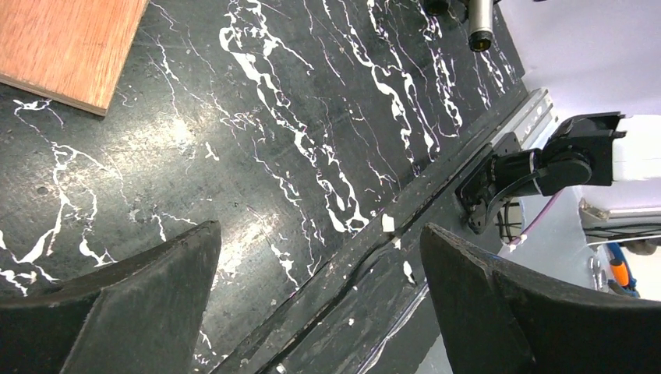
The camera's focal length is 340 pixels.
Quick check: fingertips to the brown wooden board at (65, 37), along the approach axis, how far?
Approx. 11.5 centimeters.

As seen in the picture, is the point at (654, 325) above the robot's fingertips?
No.

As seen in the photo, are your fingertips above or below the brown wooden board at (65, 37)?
In the photo, the fingertips are below the brown wooden board at (65, 37).

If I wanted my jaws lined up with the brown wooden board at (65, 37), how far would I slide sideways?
I'd say 15.3 centimeters to the left.

